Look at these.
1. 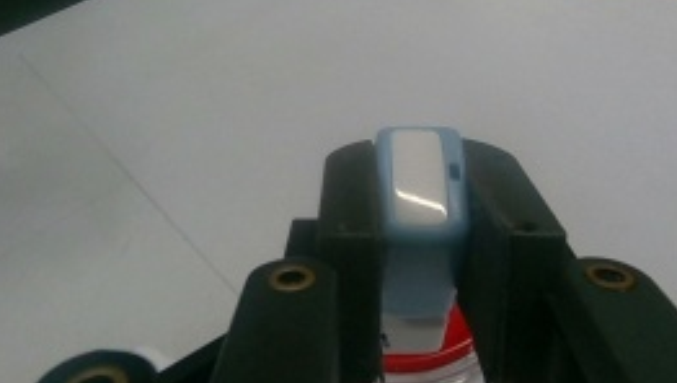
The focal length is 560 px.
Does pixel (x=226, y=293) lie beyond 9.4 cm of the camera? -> yes
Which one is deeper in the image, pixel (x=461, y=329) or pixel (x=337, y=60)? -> pixel (x=337, y=60)
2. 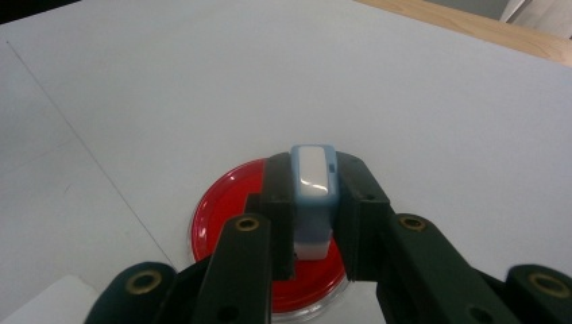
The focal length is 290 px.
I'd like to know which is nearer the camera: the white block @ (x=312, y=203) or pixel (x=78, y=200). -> the white block @ (x=312, y=203)
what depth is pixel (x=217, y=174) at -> 17.0 cm
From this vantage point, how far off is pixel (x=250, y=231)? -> 6.8 cm
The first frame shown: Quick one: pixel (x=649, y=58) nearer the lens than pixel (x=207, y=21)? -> yes
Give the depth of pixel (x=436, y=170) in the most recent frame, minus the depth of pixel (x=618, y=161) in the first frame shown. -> -6.8 cm
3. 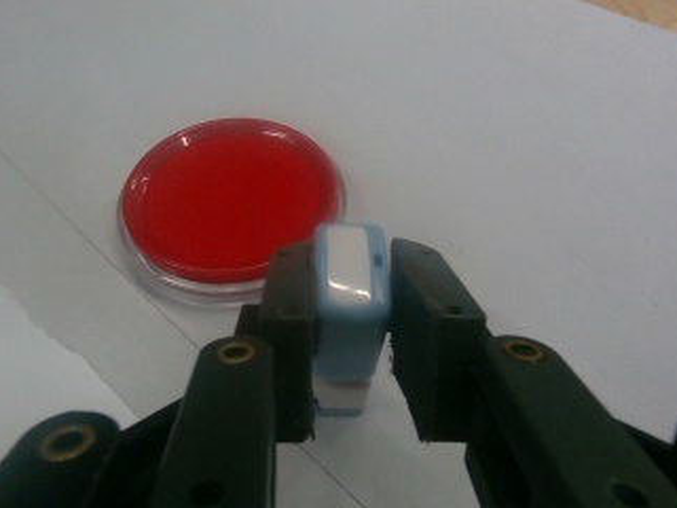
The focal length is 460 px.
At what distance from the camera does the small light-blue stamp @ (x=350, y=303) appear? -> 8.9 cm
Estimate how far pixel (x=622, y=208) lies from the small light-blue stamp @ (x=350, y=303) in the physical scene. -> 14.4 cm
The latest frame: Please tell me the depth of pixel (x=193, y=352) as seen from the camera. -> 13.7 cm
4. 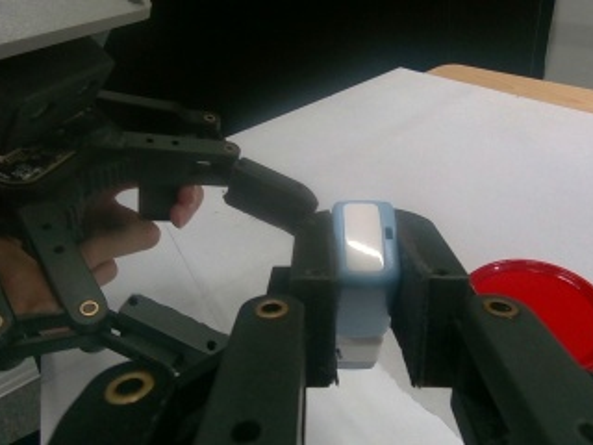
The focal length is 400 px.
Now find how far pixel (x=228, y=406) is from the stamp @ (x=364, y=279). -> 4.4 cm
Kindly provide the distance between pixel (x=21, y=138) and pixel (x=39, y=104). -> 1.4 cm
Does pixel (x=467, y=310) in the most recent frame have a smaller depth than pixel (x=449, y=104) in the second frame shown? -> yes
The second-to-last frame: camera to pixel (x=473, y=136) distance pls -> 20.3 cm
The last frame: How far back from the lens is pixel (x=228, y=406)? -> 5.0 cm
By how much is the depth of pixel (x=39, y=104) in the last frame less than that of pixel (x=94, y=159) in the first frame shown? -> 18.1 cm
